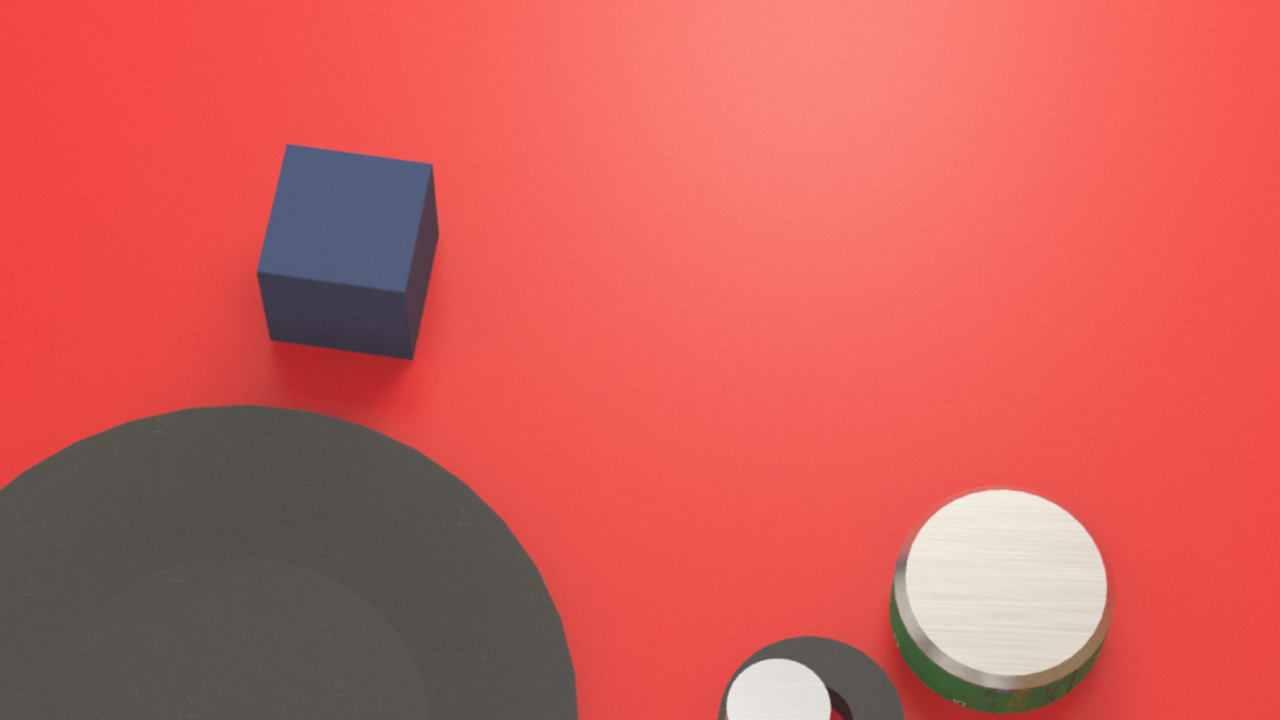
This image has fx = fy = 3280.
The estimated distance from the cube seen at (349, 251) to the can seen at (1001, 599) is 1 foot.
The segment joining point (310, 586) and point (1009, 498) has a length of 1 foot.
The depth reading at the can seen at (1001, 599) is 4 feet.
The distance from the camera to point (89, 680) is 4 feet.
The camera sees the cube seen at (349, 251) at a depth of 4 feet.
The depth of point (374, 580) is 4 feet.
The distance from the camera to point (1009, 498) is 4 feet.
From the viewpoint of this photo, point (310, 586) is 4 feet away.
